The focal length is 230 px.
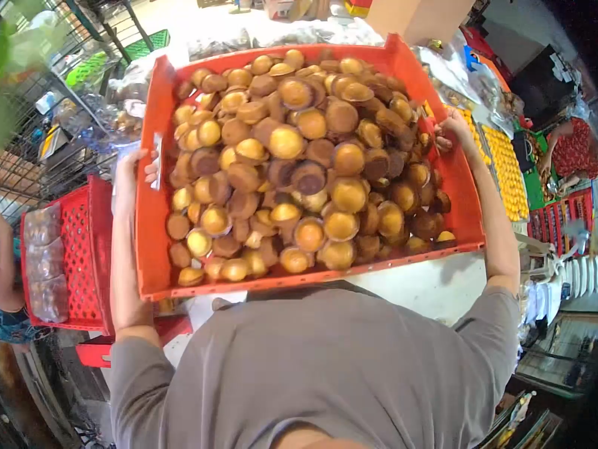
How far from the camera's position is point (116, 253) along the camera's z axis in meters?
0.26

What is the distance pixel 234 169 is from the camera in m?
0.29

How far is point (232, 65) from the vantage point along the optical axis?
400 mm

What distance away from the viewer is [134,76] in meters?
0.47

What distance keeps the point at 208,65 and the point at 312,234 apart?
0.43 m

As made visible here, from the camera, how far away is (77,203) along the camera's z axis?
0.54m

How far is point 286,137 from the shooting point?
285 mm

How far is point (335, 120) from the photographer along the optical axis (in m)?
0.30

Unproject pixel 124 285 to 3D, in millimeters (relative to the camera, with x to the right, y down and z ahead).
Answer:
(-250, 89, 253)

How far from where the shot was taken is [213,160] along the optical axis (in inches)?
12.37

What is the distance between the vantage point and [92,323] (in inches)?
19.72

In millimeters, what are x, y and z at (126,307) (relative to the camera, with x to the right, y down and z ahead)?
(-248, 122, 249)

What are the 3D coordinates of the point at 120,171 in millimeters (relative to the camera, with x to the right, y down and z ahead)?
(-251, -79, 249)
